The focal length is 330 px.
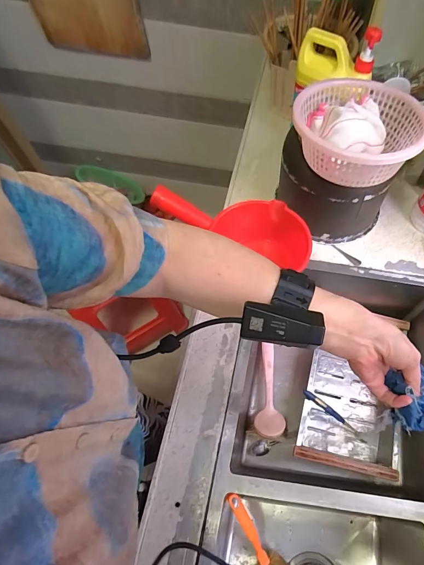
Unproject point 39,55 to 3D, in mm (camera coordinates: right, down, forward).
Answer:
(-529, -713, 1313)

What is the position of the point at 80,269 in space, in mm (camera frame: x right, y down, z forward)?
(-87, -3, 255)

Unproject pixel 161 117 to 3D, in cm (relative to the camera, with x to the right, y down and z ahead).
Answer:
(-15.6, -58.6, 137.4)

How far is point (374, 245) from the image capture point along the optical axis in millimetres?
647

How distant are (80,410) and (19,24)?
1.383m

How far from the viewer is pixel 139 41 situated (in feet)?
3.897

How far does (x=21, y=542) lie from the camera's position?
0.683 feet

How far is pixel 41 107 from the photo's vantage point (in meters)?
1.496

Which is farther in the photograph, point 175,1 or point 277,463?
point 175,1

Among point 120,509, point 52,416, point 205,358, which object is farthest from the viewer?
point 205,358

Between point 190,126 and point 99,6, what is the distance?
15.28 inches

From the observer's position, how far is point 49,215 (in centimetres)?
23.9

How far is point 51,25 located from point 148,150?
1.463 ft

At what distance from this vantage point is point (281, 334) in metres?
0.259

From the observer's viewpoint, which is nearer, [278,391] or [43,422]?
[43,422]

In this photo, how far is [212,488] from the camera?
1.497 ft

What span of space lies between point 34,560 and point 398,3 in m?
1.010

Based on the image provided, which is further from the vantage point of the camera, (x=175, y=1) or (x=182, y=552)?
(x=175, y=1)

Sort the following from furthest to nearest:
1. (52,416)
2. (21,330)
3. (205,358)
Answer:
(205,358) > (52,416) > (21,330)

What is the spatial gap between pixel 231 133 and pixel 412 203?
0.825m

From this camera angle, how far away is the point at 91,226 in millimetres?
256

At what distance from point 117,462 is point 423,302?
2.033ft

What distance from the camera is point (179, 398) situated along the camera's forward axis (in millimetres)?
532
